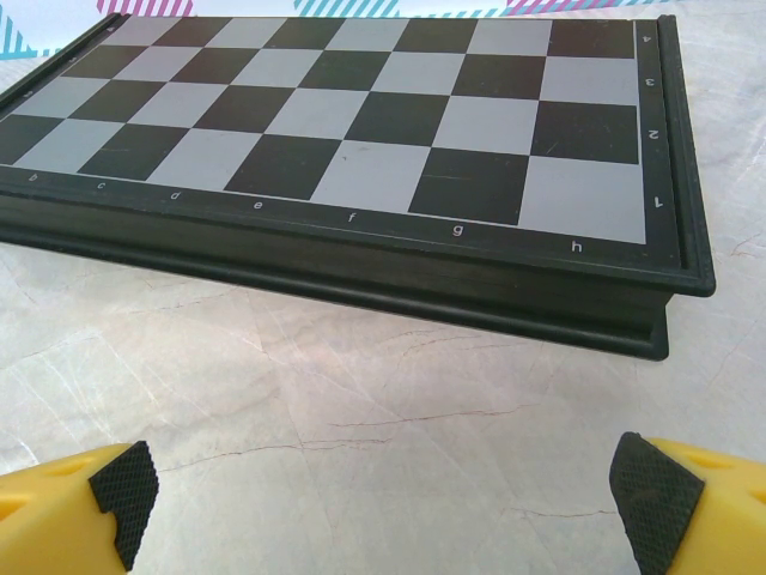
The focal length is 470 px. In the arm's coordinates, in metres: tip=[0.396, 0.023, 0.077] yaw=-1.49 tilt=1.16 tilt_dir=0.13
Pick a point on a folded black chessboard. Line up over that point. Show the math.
Folded black chessboard: pixel (359, 133)
Where the gripper would land: (407, 541)
Gap right in the image ~ -0.012 m
Gap up in the image ~ 0.153 m
Image right, in the arm's axes = (cos(yaw), sin(yaw)) = (cos(-1.49), sin(-1.49)) = (0.081, -0.997)
Image up, in the arm's axes = (-sin(yaw), cos(yaw)) = (0.997, 0.081)
Move = gap right * image right + gap up * image up = -0.012 * (0.081, -0.997) + 0.153 * (0.997, 0.081) = (0.152, 0.024) m
Goal = tip + move = (0.396, 0.023) + (0.152, 0.024) = (0.548, 0.047) m
Distance to move = sqrt(0.152**2 + 0.024**2) = 0.154 m
Lined up already (within 0.02 m)? 0.154 >= 0.02, so no
